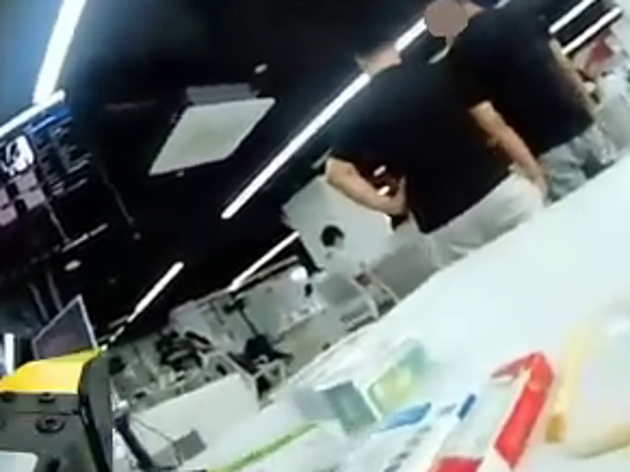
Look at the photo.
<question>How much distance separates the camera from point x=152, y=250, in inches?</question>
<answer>Seen from the camera, point x=152, y=250 lies at a depth of 198.7 in.</answer>
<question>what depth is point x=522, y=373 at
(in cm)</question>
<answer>In camera coordinates, point x=522, y=373 has a depth of 28.5 cm.</answer>
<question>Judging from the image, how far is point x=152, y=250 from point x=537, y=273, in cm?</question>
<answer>Measured point to point, point x=152, y=250 and point x=537, y=273 are 494.8 cm apart.</answer>
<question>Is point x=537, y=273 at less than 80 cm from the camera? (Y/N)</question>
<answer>Y.</answer>
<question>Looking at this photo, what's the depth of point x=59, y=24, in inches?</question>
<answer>From the viewpoint of this photo, point x=59, y=24 is 70.7 in away.</answer>
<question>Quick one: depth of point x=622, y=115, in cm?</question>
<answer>From the viewpoint of this photo, point x=622, y=115 is 219.1 cm away.</answer>
